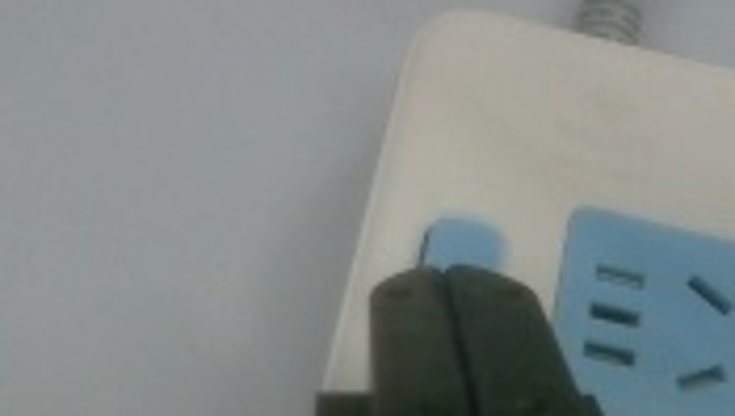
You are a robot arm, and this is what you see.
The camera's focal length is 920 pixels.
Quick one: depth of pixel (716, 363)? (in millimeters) Maybe 140 millimeters.
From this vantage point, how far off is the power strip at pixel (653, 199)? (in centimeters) It's roughly 15.2 centimeters from the lens.
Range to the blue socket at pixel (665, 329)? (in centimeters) That's 14.2 centimeters.
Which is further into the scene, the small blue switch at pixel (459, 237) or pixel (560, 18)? Pixel (560, 18) is more distant.
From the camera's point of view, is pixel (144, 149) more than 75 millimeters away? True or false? True.
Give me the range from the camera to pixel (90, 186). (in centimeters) It's 17.7 centimeters away.
